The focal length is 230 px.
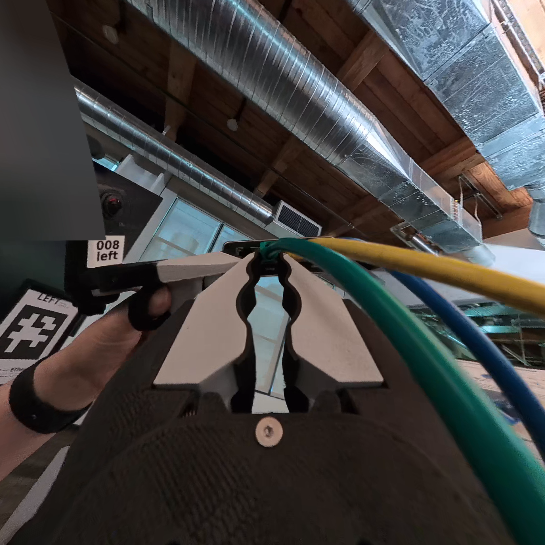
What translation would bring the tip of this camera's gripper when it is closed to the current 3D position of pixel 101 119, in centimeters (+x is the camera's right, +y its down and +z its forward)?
(-166.6, -147.9, 208.0)

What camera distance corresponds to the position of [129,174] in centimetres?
264.9

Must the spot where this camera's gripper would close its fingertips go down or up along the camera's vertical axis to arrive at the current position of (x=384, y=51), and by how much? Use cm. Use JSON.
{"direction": "up", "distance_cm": 148.2}

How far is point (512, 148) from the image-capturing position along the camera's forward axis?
153.6 cm

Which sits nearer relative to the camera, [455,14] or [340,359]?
[340,359]

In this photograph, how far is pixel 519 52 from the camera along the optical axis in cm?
154.1

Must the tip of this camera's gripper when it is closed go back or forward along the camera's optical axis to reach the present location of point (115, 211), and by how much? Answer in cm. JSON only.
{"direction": "forward", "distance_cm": 6.3}

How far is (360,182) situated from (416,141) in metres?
0.87

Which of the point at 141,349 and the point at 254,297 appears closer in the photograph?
the point at 141,349

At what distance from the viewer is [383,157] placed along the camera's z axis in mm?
1756

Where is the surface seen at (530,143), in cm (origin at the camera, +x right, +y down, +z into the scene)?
(167.2, -83.6, 148.4)

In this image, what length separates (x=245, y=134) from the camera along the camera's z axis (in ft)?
9.04

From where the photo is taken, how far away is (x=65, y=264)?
0.681ft

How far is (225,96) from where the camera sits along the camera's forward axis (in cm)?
243.1

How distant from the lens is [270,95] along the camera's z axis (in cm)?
158.7

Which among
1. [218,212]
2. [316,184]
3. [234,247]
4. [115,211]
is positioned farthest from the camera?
[218,212]

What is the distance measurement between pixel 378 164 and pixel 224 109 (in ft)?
6.04

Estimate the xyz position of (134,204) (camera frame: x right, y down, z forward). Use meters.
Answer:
(-0.877, -0.433, 1.457)

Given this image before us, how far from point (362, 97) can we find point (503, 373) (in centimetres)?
267.2

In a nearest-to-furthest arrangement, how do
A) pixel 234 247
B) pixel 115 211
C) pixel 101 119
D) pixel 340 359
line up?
pixel 340 359, pixel 234 247, pixel 115 211, pixel 101 119

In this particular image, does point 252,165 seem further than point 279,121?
Yes

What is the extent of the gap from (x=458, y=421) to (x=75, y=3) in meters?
3.71

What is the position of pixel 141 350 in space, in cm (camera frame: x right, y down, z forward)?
(-4.2, 2.5, 7.4)

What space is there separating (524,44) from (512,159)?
72.4cm

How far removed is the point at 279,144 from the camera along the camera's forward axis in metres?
2.74

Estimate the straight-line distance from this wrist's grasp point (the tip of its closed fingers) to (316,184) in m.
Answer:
3.23

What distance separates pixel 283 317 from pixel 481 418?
11.875ft
